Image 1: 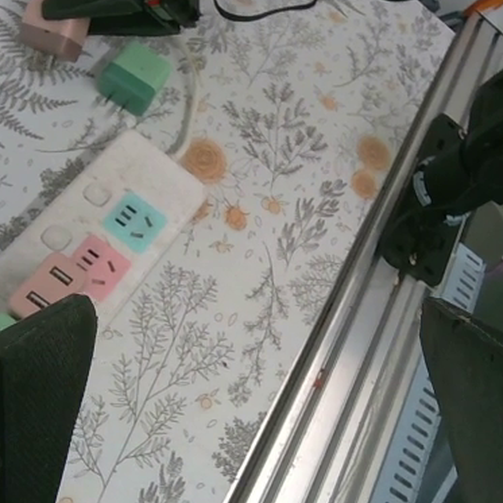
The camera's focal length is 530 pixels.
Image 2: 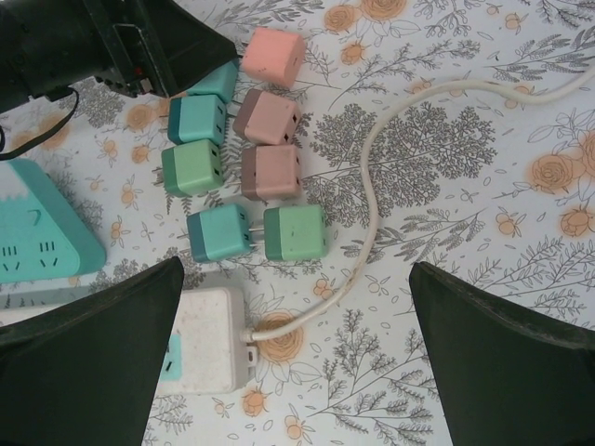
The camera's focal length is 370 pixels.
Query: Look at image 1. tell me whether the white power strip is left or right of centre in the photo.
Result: Left.
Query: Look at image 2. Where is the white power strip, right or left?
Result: Left.
